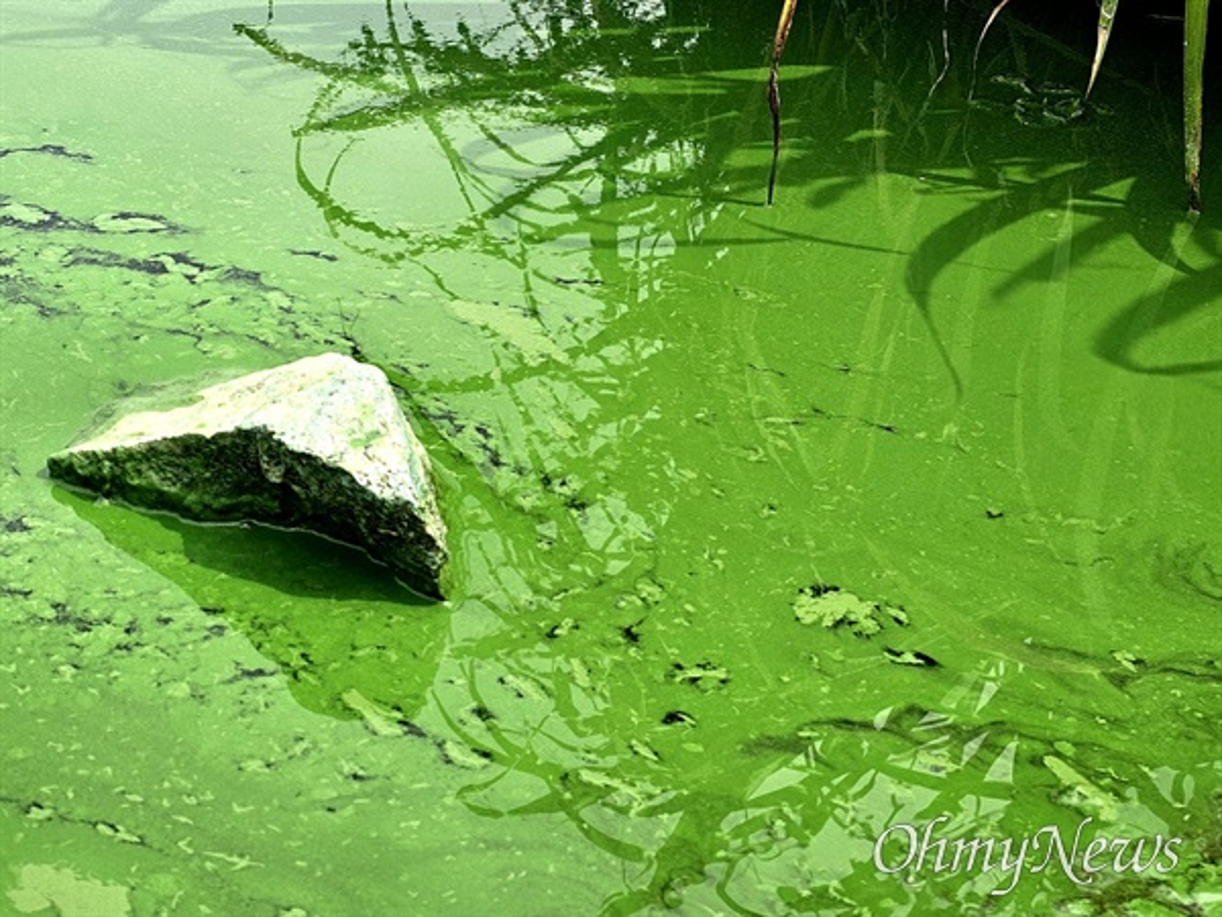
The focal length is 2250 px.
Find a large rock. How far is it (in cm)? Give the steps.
Pixel: (284, 463)
Endpoints: (56, 455), (430, 483)
Span in the image = √((430 - 56)² + (483 - 455)²) = 375 px
Real span ≈ 38.0 cm
Depth = focal length · real span / span in the image = 2250 · 38.0 / 375 = 228.0 cm
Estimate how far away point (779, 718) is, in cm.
211.8
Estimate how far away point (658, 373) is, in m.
2.581
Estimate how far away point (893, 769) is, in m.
2.073
